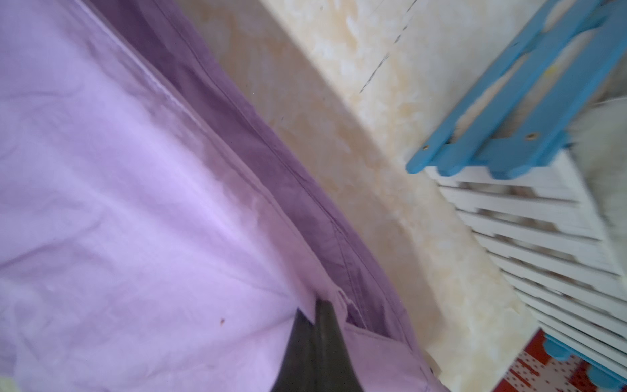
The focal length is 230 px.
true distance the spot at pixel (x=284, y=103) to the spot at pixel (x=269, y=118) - 18 millimeters.
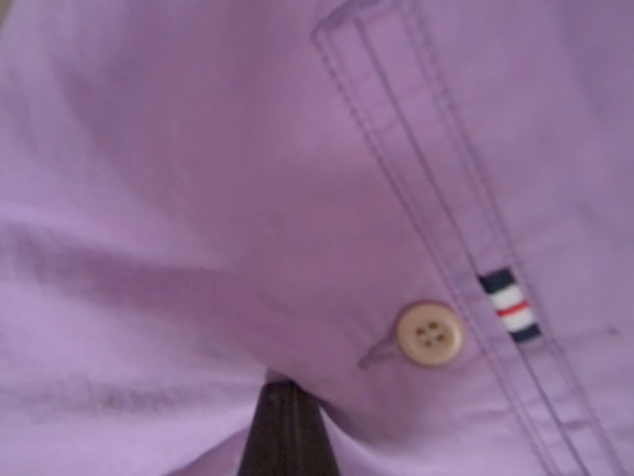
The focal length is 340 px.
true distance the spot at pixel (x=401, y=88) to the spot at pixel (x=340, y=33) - 17 millimeters.
